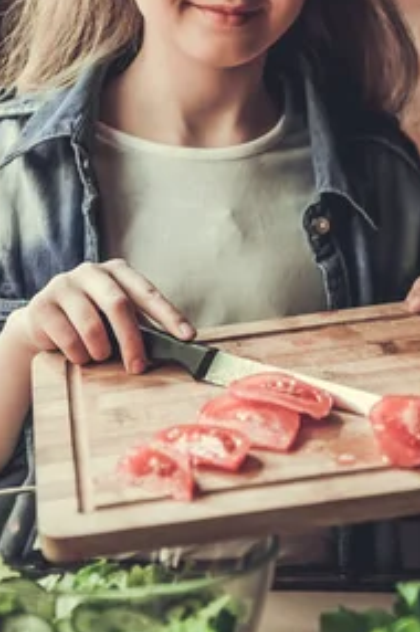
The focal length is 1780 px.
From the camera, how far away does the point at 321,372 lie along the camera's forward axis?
1.30 meters

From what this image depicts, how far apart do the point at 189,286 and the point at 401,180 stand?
26 centimetres

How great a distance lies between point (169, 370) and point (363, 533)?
0.51 m

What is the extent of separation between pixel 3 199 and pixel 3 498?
0.58 meters

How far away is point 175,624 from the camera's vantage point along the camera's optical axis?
94 cm

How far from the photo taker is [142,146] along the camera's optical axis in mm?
1682

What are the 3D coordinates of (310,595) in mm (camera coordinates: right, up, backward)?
(71, -196, -1253)

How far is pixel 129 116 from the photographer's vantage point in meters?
1.70

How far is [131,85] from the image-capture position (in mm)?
1695

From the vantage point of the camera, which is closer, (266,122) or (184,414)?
(184,414)

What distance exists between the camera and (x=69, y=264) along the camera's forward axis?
164 cm

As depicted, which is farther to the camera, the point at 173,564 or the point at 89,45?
the point at 89,45

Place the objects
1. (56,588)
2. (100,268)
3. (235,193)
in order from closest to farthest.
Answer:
(56,588) < (100,268) < (235,193)

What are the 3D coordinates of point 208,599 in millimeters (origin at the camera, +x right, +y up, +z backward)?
(-1, -152, -954)

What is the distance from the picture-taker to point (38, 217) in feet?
5.38

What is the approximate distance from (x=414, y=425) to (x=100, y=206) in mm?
593

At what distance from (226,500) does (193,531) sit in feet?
0.12

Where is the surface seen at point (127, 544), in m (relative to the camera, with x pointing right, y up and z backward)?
(-0.05, -0.13, -1.03)

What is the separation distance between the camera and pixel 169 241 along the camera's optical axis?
5.47 ft

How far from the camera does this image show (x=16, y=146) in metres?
1.65

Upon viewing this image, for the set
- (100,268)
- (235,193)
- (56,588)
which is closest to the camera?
(56,588)

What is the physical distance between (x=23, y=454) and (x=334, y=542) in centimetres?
33

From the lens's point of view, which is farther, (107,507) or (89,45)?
(89,45)
